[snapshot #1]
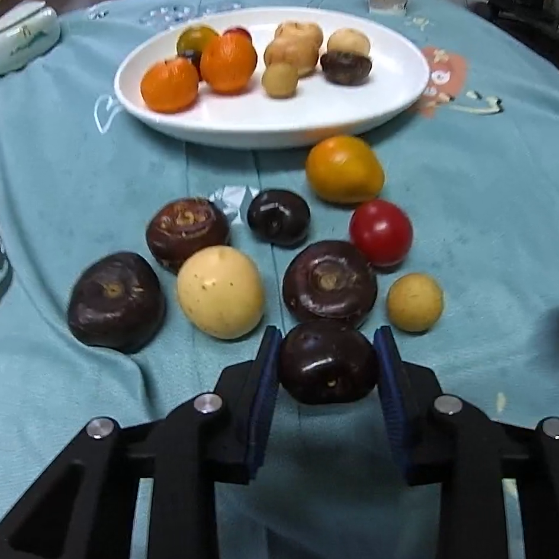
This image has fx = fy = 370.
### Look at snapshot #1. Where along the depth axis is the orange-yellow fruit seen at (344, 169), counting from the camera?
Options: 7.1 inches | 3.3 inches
7.1 inches

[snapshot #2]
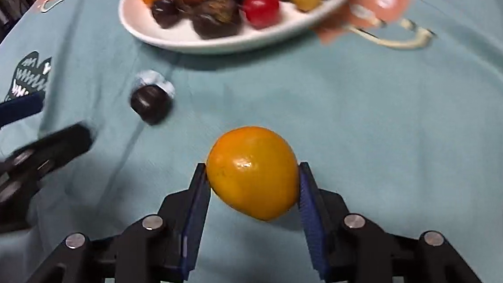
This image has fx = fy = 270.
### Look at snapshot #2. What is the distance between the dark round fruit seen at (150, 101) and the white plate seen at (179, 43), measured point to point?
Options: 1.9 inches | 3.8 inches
1.9 inches

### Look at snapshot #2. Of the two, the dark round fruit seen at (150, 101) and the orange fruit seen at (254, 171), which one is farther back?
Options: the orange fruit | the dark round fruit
the dark round fruit

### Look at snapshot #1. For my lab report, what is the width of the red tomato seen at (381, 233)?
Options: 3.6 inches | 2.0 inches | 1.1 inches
1.1 inches

